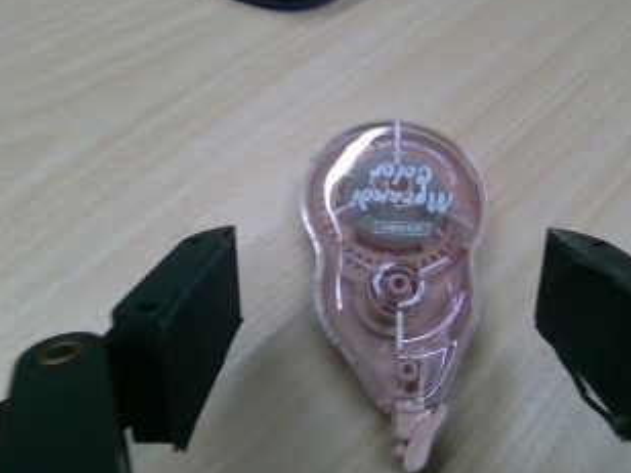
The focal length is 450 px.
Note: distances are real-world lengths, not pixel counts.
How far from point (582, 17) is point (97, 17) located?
0.197 meters

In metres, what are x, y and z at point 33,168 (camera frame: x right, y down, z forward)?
(-0.086, -0.021, 0.143)

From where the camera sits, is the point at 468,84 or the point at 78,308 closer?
the point at 78,308

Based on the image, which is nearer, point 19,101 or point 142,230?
point 142,230

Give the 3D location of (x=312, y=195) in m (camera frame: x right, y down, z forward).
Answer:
(-0.001, -0.011, 0.125)

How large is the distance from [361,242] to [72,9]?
0.154 metres

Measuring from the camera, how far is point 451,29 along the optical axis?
17.3cm

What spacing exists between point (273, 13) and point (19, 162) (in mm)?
106

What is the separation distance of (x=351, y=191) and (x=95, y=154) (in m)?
0.083

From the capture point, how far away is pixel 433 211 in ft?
0.388

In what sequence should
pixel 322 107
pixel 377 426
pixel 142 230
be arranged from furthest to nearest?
pixel 322 107
pixel 142 230
pixel 377 426

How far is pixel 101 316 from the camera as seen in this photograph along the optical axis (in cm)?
12.0

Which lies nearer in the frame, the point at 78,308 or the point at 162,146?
the point at 78,308

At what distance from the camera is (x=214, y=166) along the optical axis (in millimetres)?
142

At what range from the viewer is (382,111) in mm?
152

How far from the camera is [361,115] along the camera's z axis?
15.1 centimetres

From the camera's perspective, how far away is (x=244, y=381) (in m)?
0.111

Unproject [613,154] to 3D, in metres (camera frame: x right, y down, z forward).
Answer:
(0.101, -0.028, 0.142)

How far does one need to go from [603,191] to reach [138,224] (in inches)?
5.65

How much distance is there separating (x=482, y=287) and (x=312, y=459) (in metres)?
0.062

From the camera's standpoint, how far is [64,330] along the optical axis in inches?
4.67

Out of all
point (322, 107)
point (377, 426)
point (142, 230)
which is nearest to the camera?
point (377, 426)

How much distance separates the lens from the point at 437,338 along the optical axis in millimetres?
106
